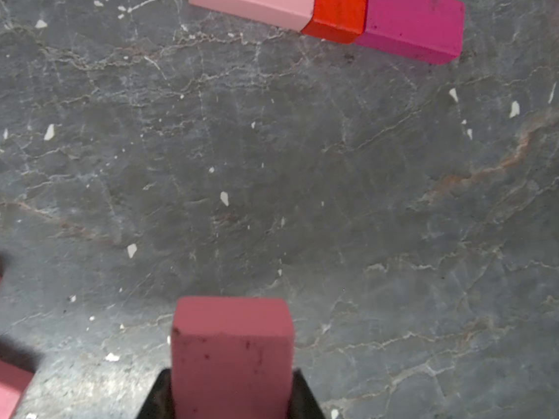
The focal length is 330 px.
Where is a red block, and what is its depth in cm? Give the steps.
Position in the image: (232, 335)
Edge pixels: (172, 394), (290, 394)
Apparent size = 290 - 172 = 118 px
Actual size: about 2.6 cm
Depth = focal length * actual size / apparent size = 330 * 2.6 / 118 = 7.3 cm
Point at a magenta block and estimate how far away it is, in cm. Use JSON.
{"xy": [414, 20], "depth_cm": 17.5}
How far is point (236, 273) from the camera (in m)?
0.169
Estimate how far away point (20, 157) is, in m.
0.147
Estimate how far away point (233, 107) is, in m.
0.168
